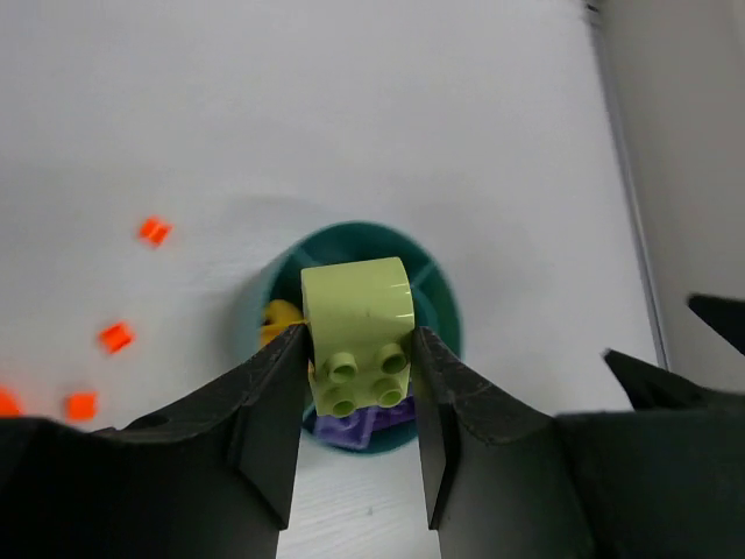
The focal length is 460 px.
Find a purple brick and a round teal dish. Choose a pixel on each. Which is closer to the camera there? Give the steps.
Purple brick: at (350, 431), depth: about 27.6 cm
Round teal dish: at (353, 241), depth: about 30.9 cm
Compare the depths: 27.6 < 30.9
Closer: purple brick
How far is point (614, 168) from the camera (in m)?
0.630
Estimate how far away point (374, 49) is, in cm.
44.8
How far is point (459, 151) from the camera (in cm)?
48.4
